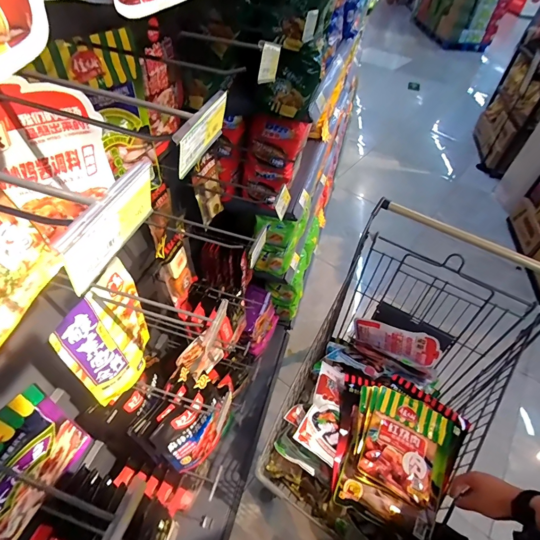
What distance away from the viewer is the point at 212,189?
36.49 inches

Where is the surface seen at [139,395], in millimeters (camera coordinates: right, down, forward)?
(-309, 296, 776)

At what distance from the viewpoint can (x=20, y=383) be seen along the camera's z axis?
61.4 cm

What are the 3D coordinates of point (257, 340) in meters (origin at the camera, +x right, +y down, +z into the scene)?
(-0.047, 0.271, 1.268)

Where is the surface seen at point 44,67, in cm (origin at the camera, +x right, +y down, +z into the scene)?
(-29.6, -26.6, 43.1)

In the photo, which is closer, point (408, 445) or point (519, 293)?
point (408, 445)

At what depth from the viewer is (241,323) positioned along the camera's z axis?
1.06 m

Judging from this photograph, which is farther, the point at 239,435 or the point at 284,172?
the point at 239,435

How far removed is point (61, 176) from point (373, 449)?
0.76 meters

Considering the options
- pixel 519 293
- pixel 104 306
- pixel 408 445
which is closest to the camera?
pixel 104 306

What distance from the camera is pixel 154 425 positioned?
72.6 cm

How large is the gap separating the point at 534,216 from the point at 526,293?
488mm

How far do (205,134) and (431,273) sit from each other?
2.650 ft

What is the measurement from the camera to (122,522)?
0.34 m

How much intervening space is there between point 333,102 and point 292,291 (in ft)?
2.94

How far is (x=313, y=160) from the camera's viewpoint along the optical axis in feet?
4.38

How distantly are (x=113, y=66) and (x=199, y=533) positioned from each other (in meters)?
1.24

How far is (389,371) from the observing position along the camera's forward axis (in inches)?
37.58

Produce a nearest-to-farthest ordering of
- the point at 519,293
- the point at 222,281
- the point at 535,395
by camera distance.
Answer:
the point at 222,281, the point at 535,395, the point at 519,293

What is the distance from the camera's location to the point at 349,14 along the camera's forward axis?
4.002ft

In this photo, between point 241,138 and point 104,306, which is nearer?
point 104,306

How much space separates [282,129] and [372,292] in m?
0.56

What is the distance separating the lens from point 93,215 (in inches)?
7.09
